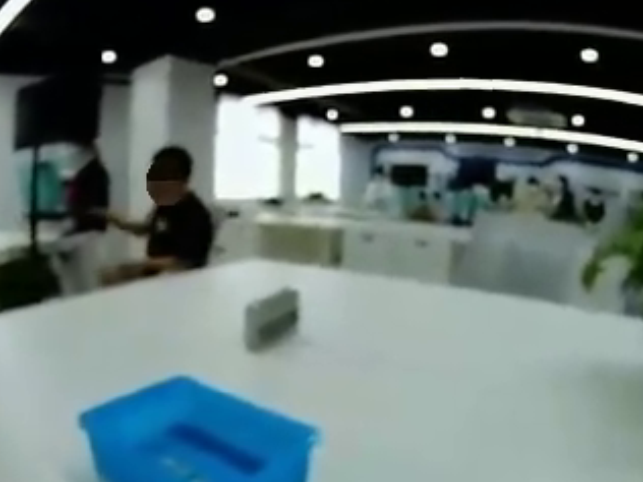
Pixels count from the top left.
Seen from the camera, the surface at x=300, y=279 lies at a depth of 44.8in.
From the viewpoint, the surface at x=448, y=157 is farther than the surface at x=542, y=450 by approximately 194.7in.
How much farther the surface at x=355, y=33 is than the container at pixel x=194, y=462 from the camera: 129.7in.
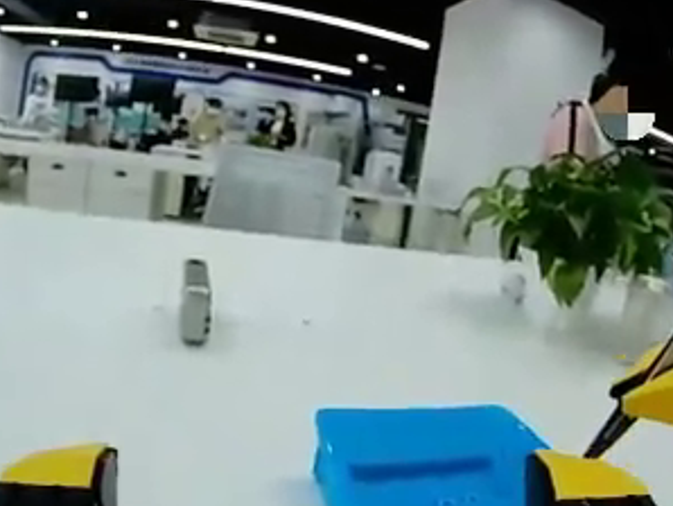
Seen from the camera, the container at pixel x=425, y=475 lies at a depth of 13.6in.
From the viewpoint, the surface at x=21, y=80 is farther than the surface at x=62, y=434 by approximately 180.1in.
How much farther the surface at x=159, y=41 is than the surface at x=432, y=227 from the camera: 45.9in.
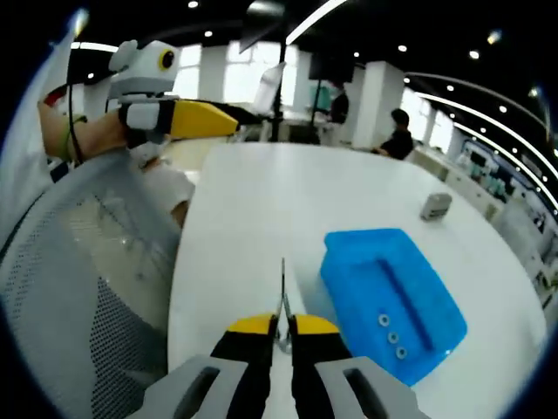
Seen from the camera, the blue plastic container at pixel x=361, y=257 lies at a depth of 8.7in.
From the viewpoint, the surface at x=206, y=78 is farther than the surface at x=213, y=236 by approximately 99.9in.
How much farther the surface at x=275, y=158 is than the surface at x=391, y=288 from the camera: 13.4in.
